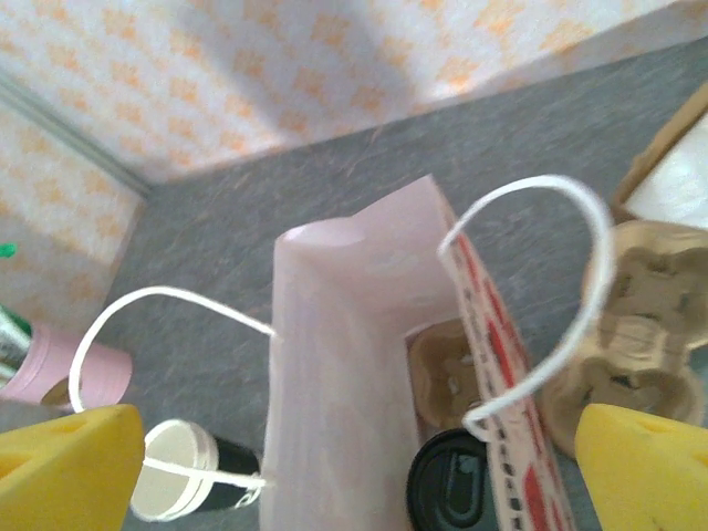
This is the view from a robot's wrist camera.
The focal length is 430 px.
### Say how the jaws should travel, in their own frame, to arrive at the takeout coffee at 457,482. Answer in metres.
0.067 right; 0.191 down; 0.129 forward

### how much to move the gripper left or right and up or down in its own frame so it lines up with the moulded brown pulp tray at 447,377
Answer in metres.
0.092 right; 0.231 down

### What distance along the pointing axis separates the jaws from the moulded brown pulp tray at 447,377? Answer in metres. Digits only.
0.282

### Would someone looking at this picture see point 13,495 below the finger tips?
Yep.

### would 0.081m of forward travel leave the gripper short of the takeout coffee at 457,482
Yep.

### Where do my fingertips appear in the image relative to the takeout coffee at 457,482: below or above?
Above.

